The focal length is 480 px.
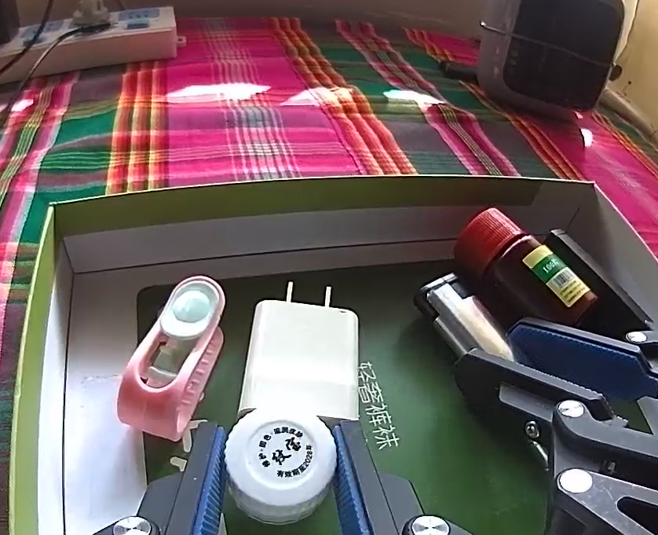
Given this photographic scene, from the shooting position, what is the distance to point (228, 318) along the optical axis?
16.4cm

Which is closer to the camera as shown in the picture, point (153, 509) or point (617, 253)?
point (153, 509)

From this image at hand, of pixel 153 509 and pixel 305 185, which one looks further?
pixel 305 185

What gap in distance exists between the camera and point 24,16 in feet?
1.270

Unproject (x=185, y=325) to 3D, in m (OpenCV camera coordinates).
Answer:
(-0.040, 0.016, 0.131)

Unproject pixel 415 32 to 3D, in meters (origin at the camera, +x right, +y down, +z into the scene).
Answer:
(0.097, -0.249, 0.466)

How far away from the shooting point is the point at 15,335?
0.473 feet

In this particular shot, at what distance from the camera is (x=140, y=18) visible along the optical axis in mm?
332

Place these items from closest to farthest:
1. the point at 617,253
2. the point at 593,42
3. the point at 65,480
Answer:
the point at 65,480 < the point at 617,253 < the point at 593,42

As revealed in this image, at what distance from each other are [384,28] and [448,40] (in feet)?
0.237

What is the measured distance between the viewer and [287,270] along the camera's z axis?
184mm

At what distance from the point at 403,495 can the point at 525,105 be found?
353 mm

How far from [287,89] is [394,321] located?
0.201 m

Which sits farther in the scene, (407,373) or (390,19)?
(390,19)

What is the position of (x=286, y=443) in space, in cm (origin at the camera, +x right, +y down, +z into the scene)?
(-1.0, 4.1, 10.9)

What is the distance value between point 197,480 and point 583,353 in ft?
0.400

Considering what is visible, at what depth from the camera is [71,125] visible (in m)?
0.245

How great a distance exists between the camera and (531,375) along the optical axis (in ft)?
0.425

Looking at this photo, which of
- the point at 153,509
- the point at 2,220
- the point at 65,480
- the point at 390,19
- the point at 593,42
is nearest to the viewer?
the point at 153,509

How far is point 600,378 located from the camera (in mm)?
137

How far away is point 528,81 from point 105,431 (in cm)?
36.9

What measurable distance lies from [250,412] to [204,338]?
2.7 cm

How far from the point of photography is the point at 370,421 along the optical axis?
144mm
